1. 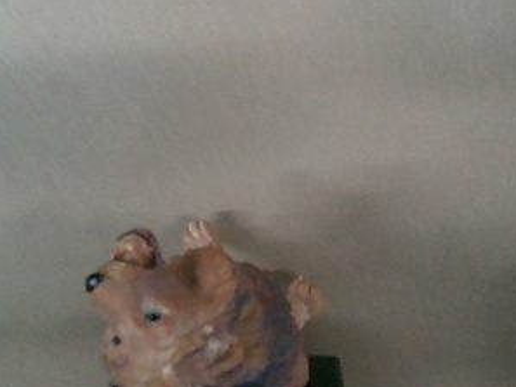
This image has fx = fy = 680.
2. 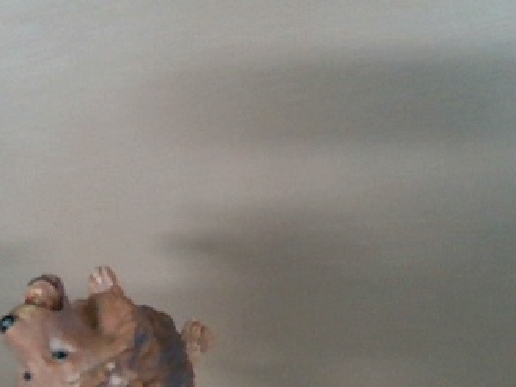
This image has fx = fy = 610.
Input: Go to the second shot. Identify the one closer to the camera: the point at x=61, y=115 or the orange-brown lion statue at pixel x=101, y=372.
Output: orange-brown lion statue at pixel x=101, y=372
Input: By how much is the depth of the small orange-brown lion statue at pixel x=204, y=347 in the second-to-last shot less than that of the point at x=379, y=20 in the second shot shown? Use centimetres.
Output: 11.8
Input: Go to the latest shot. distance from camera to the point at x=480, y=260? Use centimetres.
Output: 25.1
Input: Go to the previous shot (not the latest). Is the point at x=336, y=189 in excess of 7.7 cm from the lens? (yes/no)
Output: Yes
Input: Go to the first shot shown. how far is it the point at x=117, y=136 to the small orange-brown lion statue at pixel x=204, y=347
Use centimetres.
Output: 8.6
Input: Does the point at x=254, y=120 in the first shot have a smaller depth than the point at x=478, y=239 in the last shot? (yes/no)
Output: Yes
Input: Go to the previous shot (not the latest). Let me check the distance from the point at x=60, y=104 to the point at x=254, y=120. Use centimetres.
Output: 5.2
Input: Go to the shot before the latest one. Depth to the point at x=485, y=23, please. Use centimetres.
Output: 16.3
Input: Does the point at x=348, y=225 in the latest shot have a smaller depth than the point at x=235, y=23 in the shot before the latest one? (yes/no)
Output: No
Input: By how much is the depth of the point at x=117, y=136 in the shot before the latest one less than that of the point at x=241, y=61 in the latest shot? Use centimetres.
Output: 4.5
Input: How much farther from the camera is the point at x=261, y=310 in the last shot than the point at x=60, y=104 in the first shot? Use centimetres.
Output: 6.8
